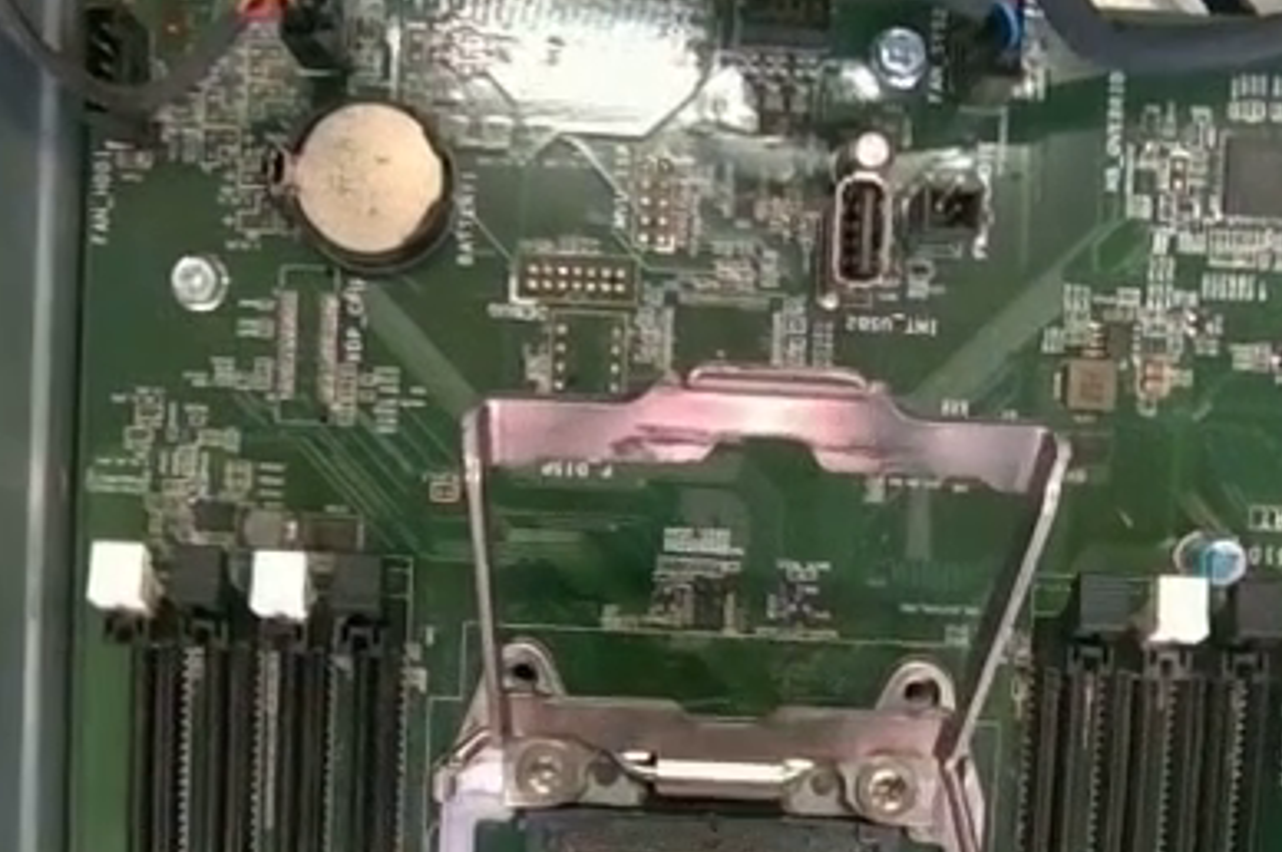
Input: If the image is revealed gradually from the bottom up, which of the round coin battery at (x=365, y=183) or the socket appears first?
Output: the socket
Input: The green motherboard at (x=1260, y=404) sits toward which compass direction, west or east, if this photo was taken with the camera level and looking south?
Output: west
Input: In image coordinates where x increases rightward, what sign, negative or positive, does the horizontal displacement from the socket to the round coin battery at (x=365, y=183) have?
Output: negative
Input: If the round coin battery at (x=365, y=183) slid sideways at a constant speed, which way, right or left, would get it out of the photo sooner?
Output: left
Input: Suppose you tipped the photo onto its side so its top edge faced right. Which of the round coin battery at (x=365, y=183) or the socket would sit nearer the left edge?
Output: the socket
